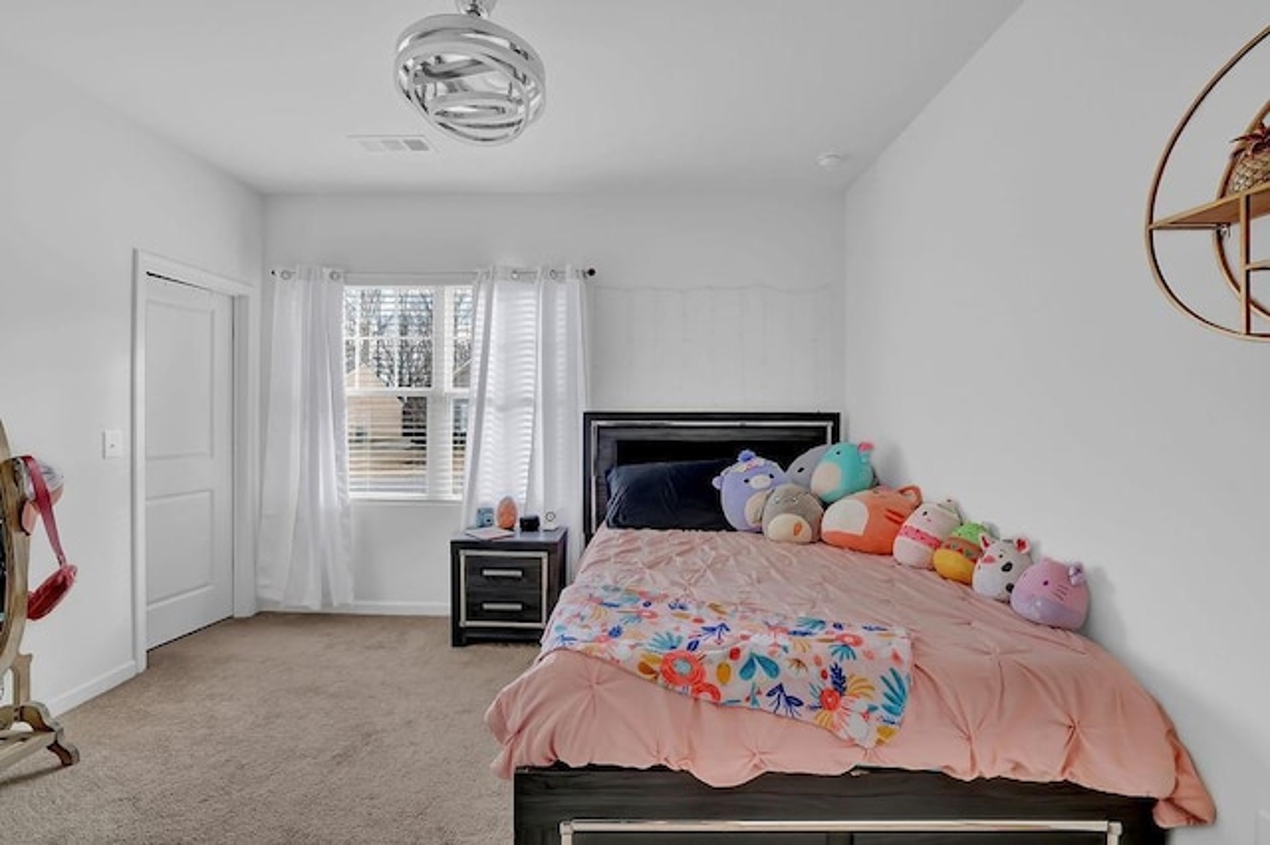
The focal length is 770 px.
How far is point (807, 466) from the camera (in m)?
3.92
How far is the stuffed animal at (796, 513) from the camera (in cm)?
345.9
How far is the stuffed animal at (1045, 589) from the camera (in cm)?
205.9
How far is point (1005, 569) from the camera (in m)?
2.33
